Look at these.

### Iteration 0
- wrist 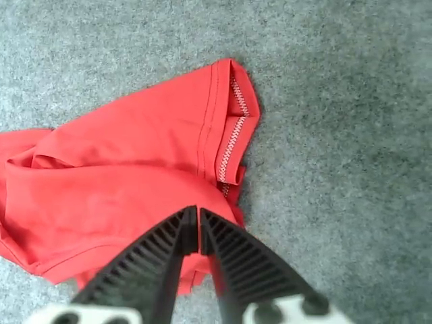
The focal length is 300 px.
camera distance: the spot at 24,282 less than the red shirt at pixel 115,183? no
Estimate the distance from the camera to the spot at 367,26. 9.5 in
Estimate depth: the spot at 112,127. 10.2 in

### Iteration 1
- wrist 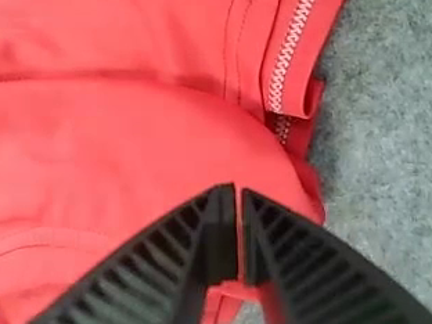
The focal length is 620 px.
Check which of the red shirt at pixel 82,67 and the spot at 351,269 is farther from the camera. the red shirt at pixel 82,67
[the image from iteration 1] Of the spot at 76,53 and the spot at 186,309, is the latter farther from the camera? no
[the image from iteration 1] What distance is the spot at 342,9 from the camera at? 9.6 in
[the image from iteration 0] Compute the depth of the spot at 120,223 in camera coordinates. 9.7 in
